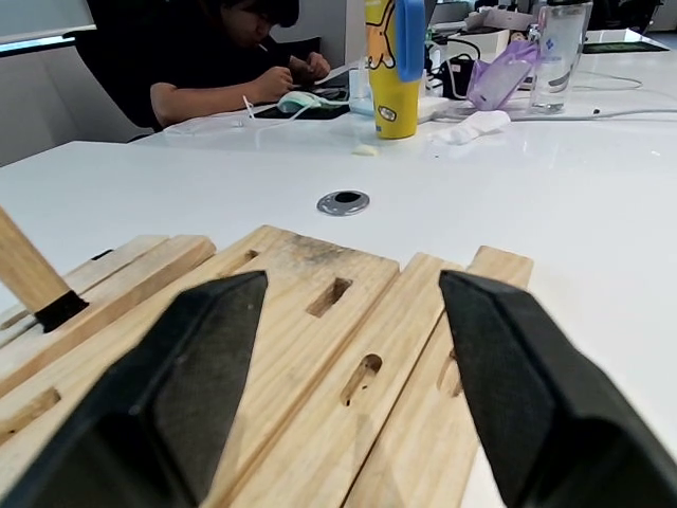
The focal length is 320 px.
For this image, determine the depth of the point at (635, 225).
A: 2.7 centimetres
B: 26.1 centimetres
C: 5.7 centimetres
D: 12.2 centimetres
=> B
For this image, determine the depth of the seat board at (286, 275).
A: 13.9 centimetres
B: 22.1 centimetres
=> B
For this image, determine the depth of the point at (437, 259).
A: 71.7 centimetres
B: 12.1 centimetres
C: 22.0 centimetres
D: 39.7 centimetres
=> C
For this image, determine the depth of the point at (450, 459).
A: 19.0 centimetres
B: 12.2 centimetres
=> B
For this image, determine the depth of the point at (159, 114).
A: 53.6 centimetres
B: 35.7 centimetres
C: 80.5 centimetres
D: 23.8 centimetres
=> C
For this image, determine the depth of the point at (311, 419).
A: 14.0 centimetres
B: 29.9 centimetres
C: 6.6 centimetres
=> A
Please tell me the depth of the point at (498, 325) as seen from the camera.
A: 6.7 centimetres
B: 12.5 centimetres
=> A
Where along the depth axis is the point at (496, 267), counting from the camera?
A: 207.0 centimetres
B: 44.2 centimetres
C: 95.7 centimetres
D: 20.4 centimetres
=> D
